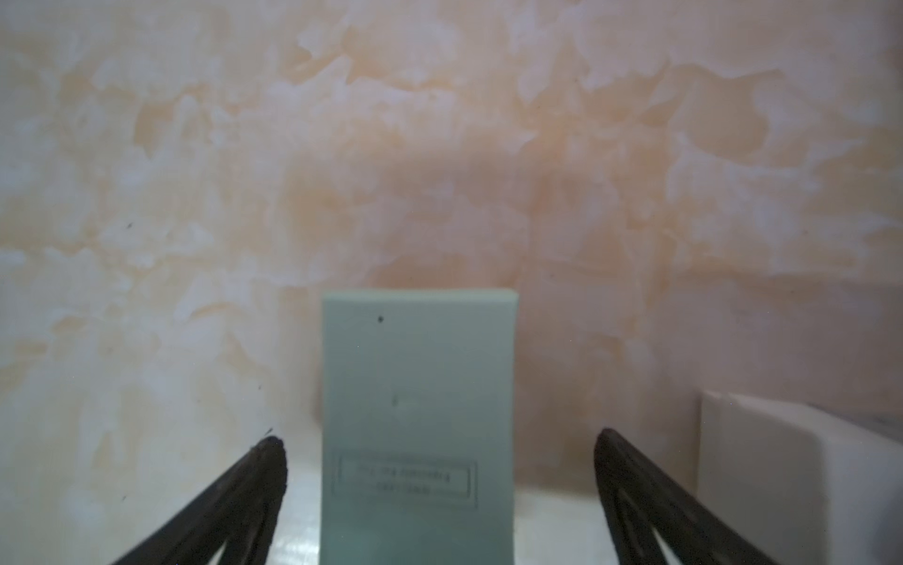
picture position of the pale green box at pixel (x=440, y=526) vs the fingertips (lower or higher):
lower
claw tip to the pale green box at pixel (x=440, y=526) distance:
2.1 cm
